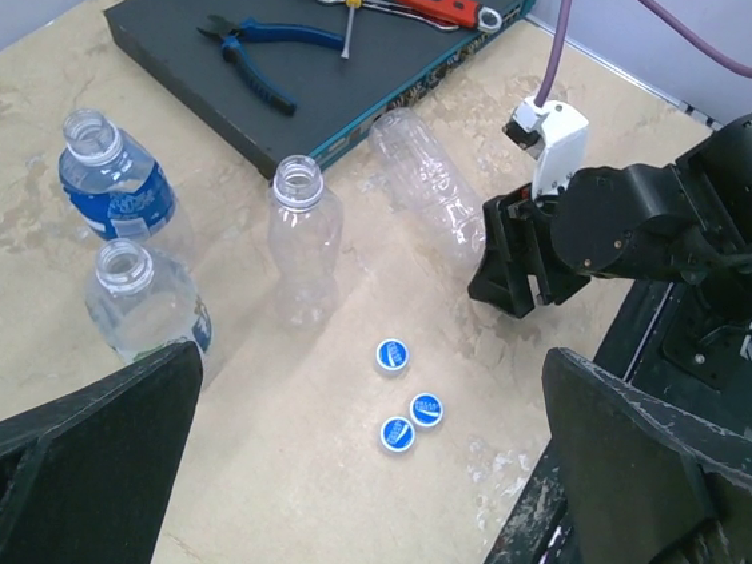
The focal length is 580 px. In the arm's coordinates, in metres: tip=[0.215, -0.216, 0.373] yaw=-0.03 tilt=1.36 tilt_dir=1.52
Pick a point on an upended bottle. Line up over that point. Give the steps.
Upended bottle: at (114, 181)
Spot straight below the gripper: (334, 515)
Gap right in the picture: about -0.161 m
Gap up in the picture: about 0.182 m
Picture right, in the arm's axes = (cos(yaw), sin(yaw)) = (cos(-0.03), sin(-0.03)) = (1.000, -0.030)
Picture up, in the arm's axes = (-sin(yaw), cos(yaw)) = (0.030, 1.000)
Move = gap right * picture right + gap up * picture up = -0.161 * (1.000, -0.030) + 0.182 * (0.030, 1.000) = (-0.156, 0.187) m
Goal = tip + move = (0.215, -0.216) + (-0.156, 0.187) = (0.059, -0.029) m
Distance to move = sqrt((-0.156)^2 + 0.187^2) = 0.244 m
Lined up before moving (within 0.02 m)? 0.244 >= 0.02, so no
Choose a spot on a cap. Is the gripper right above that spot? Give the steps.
Cap: at (425, 404)
Spot straight below the gripper: (334, 515)
Gap right in the picture: about 0.074 m
Gap up in the picture: about 0.089 m
Picture right, in the arm's axes = (cos(yaw), sin(yaw)) = (cos(-0.03), sin(-0.03)) = (1.000, -0.030)
Picture up, in the arm's axes = (-sin(yaw), cos(yaw)) = (0.030, 1.000)
Move = gap right * picture right + gap up * picture up = 0.074 * (1.000, -0.030) + 0.089 * (0.030, 1.000) = (0.077, 0.087) m
Goal = tip + move = (0.215, -0.216) + (0.077, 0.087) = (0.292, -0.129) m
Distance to move = sqrt(0.077^2 + 0.087^2) = 0.116 m
Lined up (within 0.02 m)? 0.116 >= 0.02, so no
